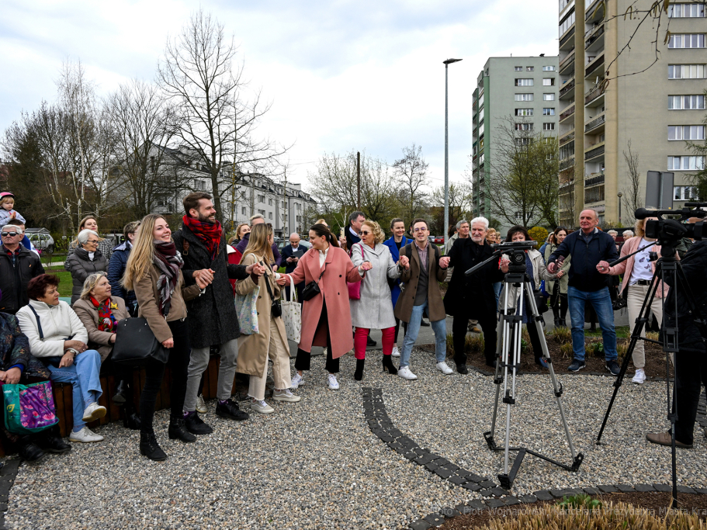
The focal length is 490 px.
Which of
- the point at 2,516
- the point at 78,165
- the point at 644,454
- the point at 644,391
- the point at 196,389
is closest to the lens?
the point at 2,516

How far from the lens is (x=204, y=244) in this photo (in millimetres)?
4949

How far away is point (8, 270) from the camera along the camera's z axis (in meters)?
6.41

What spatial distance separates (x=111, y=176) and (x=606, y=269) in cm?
3301

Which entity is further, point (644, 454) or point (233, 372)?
point (233, 372)

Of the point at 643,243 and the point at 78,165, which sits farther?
the point at 78,165

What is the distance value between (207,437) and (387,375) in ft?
9.50

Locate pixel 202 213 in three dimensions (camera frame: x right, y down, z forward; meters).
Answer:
(-1.49, -0.51, 4.89)

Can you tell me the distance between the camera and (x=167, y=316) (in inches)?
175

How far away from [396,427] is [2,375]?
3693mm

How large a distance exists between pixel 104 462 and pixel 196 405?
1.16 m

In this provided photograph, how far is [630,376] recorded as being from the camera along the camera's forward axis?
6.68m

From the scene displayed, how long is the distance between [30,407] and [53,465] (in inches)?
21.6

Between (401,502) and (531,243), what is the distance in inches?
88.1

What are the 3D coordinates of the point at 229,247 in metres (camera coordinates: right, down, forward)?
(-1.49, -0.21, 5.94)

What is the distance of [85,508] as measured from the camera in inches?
142

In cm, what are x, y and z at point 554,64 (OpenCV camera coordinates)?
(3133, -3119, 7556)

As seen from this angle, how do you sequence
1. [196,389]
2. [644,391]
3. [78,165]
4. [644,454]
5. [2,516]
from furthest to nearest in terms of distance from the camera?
[78,165]
[644,391]
[196,389]
[644,454]
[2,516]

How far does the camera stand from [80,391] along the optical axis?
16.0 feet

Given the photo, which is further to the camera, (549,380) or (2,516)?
(549,380)

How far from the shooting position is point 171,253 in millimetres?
4456

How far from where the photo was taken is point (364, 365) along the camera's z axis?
24.3ft

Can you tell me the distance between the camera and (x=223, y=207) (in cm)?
2549
